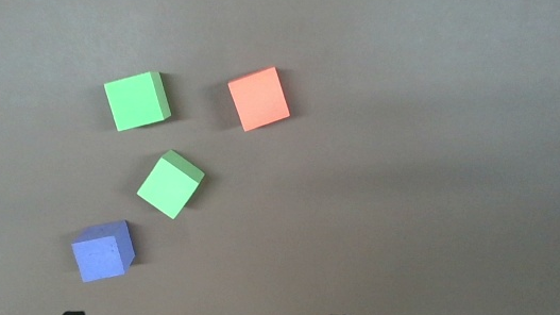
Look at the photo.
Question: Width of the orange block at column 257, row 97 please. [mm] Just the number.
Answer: 64

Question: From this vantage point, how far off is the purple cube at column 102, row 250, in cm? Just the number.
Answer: 56.3

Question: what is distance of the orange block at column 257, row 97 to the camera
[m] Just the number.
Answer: 0.507

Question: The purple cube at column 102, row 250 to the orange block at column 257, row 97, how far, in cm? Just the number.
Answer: 29.4

